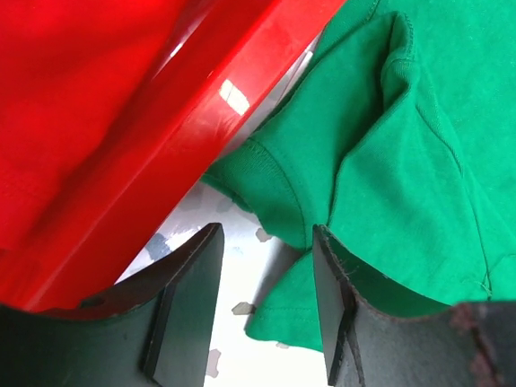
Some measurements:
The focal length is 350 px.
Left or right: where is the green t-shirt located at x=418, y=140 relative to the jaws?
In the photo, the green t-shirt located at x=418, y=140 is found to the right of the gripper.
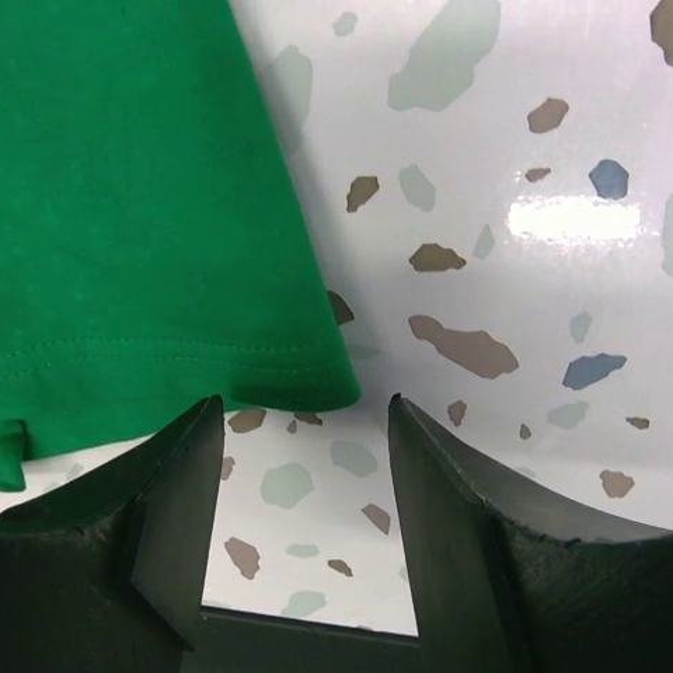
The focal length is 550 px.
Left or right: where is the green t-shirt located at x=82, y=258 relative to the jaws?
In the photo, the green t-shirt located at x=82, y=258 is found to the left of the gripper.
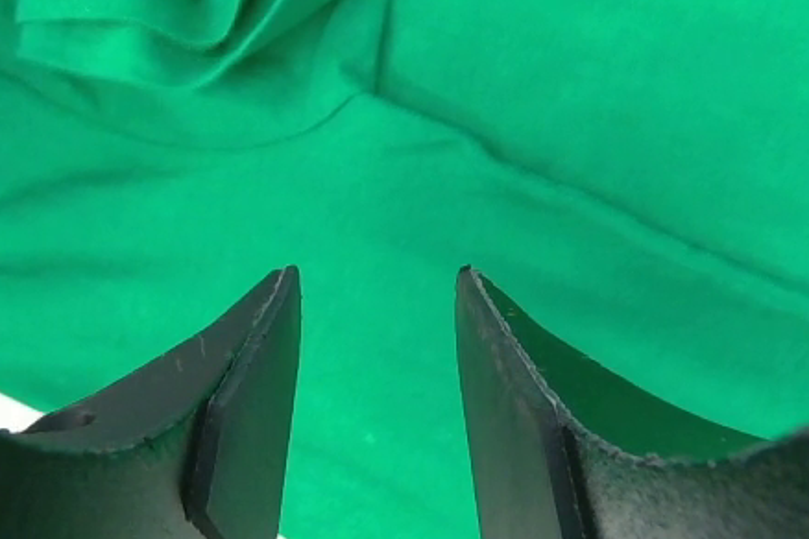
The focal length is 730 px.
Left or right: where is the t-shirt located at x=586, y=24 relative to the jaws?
In the photo, the t-shirt located at x=586, y=24 is found to the right of the gripper.
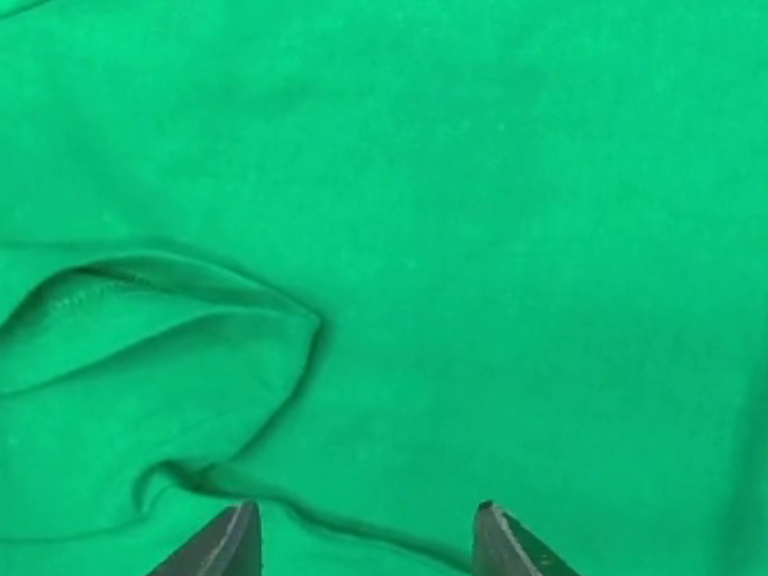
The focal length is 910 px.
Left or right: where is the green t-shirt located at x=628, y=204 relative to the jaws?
In the photo, the green t-shirt located at x=628, y=204 is found to the right of the gripper.
